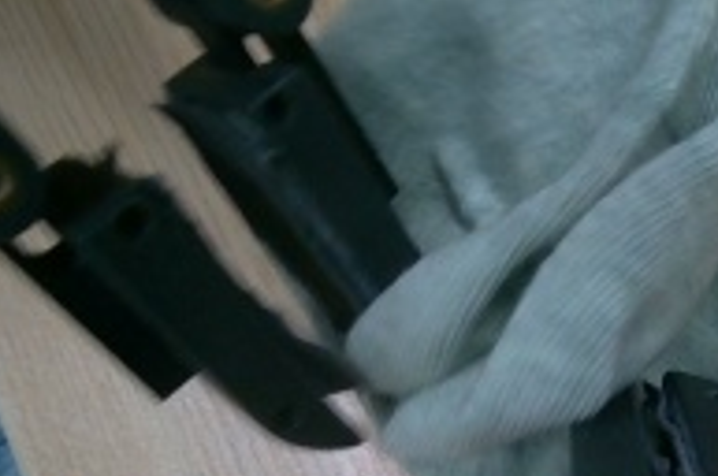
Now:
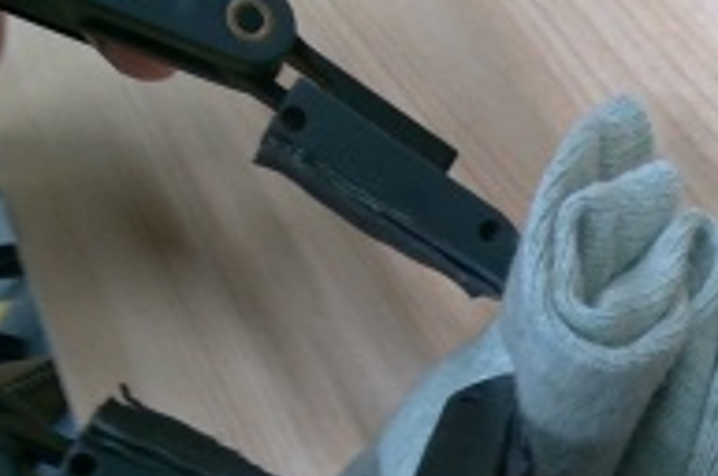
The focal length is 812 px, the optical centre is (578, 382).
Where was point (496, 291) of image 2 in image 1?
moved
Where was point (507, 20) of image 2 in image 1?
out of view
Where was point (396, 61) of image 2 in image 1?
out of view
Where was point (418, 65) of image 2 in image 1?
out of view
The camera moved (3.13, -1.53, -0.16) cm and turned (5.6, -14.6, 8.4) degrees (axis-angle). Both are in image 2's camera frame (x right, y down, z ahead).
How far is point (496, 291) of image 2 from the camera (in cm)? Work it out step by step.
Same point in image 1: it moved, so can't triangulate
Depth ≈ 10.6 cm
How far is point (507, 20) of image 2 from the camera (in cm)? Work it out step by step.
Same point in image 1: out of view, so can't triangulate
Depth ≈ 15.2 cm
